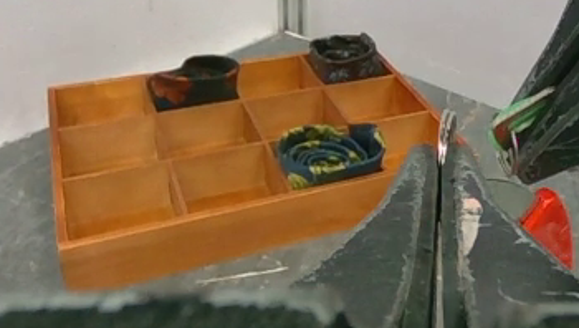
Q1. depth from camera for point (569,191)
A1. 66.9 centimetres.

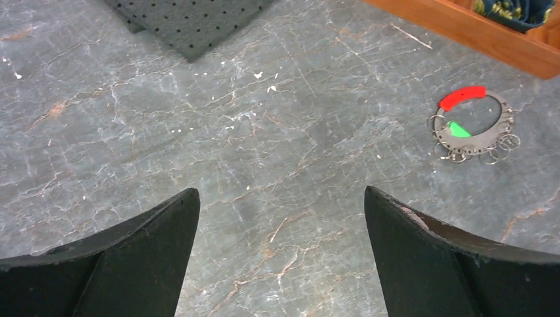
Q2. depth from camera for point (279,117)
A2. 35.2 centimetres.

